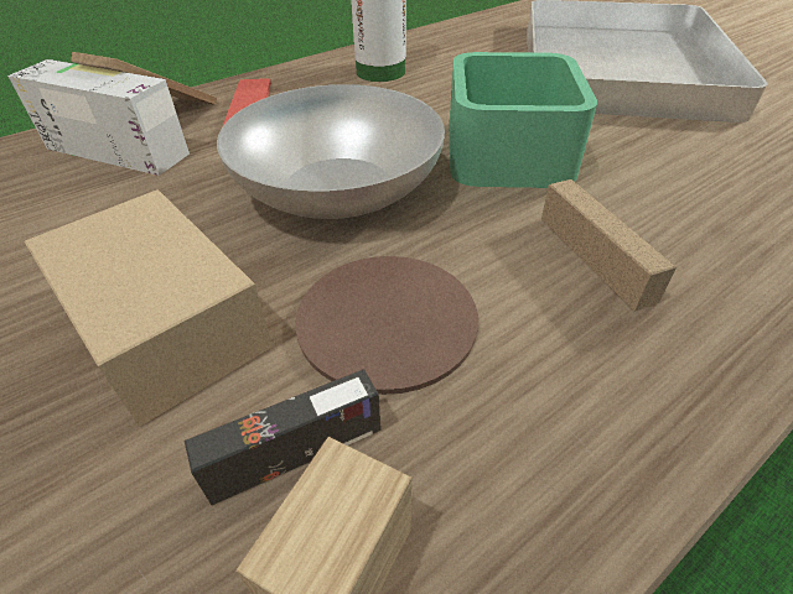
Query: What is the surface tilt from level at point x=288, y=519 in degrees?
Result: 0
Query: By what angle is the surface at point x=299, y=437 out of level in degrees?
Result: 90
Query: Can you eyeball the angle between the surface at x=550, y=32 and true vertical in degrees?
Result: 90
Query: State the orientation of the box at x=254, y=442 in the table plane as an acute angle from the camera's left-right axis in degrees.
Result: 27
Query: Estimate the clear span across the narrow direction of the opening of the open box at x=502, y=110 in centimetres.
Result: 7.6
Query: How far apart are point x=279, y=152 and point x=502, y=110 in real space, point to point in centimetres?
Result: 16.1
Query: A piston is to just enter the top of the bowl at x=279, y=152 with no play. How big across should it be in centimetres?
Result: 14.2
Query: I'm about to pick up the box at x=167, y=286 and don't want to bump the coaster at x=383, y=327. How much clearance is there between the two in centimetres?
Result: 1.3
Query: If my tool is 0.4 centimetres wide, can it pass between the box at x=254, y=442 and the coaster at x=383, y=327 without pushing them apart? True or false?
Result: true
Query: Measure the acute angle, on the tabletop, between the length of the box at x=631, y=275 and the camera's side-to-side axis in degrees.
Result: 69
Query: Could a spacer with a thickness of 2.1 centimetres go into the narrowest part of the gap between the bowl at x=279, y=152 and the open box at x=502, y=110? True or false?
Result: false
